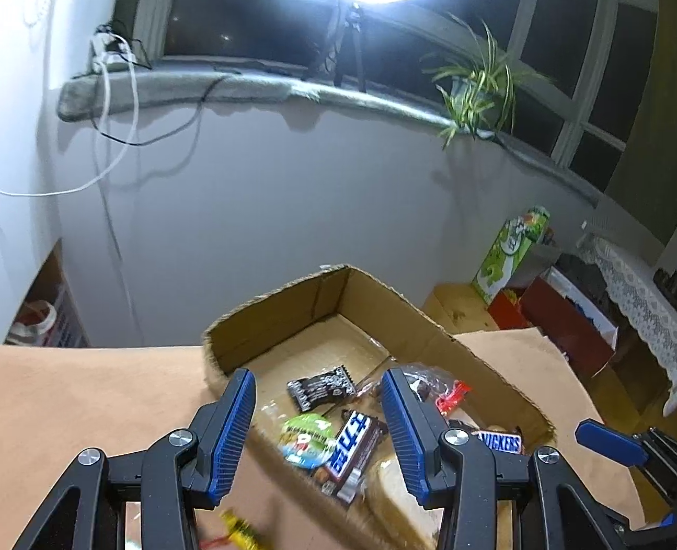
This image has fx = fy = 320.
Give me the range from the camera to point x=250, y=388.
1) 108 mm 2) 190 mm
1
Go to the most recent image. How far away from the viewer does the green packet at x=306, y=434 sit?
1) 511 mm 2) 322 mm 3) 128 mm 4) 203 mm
4
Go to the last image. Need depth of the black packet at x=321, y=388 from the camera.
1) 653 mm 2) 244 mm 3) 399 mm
2
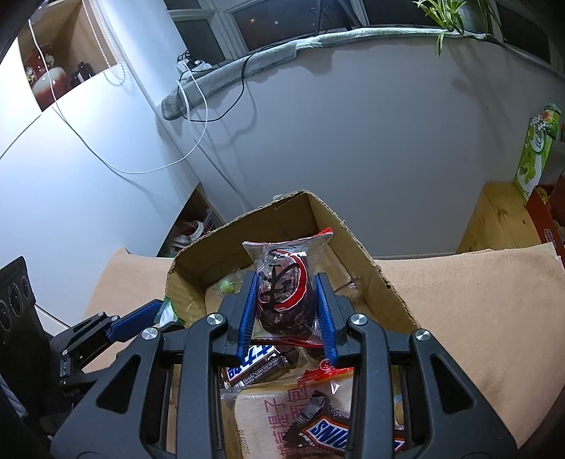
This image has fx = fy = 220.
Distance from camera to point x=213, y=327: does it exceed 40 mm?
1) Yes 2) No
1
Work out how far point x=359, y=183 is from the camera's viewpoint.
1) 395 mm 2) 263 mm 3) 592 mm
3
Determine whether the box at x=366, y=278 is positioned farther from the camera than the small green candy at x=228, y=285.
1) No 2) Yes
1
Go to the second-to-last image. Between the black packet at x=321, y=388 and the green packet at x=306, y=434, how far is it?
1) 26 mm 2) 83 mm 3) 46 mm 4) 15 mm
3
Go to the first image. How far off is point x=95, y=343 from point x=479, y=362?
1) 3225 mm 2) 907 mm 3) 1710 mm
2
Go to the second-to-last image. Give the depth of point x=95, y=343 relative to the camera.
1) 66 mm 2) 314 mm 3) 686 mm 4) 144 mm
3
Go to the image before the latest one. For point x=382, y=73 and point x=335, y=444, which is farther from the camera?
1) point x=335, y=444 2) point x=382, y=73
2
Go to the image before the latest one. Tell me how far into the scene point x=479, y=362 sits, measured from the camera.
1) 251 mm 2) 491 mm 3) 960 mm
1
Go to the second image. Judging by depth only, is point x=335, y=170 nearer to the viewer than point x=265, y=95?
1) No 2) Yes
1
